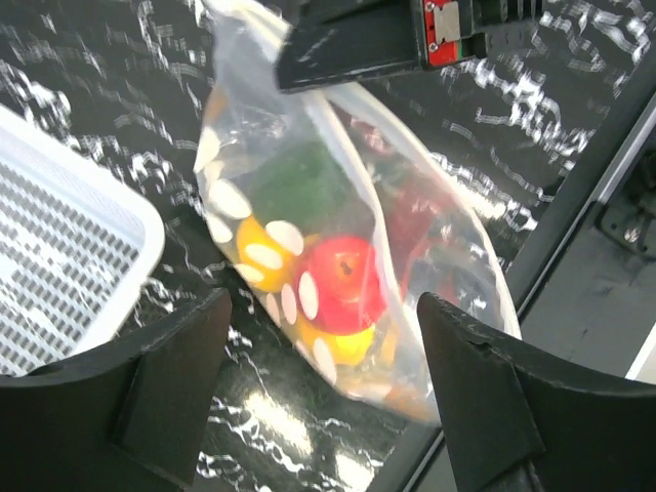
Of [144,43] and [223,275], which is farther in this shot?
[144,43]

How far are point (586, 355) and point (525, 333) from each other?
6.8 cm

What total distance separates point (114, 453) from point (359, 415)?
13.94 inches

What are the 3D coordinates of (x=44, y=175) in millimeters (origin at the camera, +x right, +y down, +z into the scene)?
(-286, -74, 397)

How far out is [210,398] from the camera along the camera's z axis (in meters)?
0.128

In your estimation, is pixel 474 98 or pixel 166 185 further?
pixel 474 98

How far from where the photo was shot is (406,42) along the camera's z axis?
0.130m

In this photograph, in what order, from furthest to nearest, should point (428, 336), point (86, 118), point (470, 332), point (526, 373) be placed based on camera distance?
point (86, 118)
point (428, 336)
point (470, 332)
point (526, 373)

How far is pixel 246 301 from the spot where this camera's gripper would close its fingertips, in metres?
0.272

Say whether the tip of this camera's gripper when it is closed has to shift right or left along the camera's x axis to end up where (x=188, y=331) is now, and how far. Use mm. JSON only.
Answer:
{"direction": "left", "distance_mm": 36}

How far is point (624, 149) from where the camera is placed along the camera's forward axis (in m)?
0.451

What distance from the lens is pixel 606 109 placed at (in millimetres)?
457

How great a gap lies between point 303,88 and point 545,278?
0.367 meters

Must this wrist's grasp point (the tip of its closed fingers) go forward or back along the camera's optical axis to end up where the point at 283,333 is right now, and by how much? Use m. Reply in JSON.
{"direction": "forward", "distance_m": 0.255}

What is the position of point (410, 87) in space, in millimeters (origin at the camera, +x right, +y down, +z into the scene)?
(91, -183, 449)

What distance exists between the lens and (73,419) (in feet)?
0.201

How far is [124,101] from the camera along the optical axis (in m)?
0.431

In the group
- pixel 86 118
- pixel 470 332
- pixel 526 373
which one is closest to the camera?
pixel 526 373

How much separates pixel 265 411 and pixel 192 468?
11.68 inches

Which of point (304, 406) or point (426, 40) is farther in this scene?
point (304, 406)

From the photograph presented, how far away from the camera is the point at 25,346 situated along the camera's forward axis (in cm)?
38.6

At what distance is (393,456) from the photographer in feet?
1.287

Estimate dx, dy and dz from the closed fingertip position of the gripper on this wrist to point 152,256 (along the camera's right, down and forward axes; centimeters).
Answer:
(-13.5, -1.4, 15.8)

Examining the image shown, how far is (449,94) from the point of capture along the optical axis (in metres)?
0.450

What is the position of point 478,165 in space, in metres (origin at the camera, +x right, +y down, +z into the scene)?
(0.164, -0.093, 0.440)

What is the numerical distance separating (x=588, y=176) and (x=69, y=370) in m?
0.515

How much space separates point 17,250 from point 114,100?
0.604 feet
